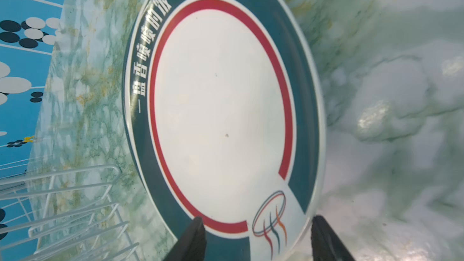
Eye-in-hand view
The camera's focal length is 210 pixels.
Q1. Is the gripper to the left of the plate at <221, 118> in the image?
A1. no

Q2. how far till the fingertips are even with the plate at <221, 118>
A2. Close to 2.7in.

